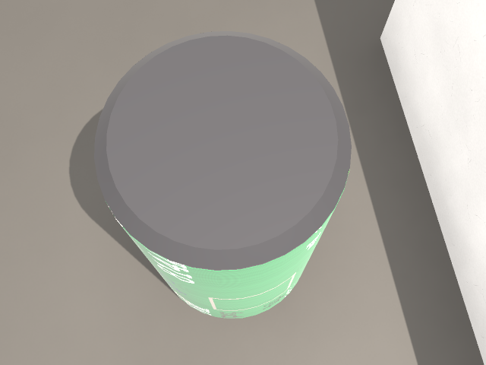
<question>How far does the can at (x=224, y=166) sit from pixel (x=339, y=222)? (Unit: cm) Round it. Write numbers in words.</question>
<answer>thirteen centimetres</answer>
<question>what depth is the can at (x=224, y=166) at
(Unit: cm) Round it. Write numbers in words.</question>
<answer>fourteen centimetres</answer>
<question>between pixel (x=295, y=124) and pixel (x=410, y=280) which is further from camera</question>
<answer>pixel (x=410, y=280)</answer>
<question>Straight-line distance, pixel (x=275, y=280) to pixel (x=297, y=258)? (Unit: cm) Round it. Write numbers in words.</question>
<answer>two centimetres</answer>
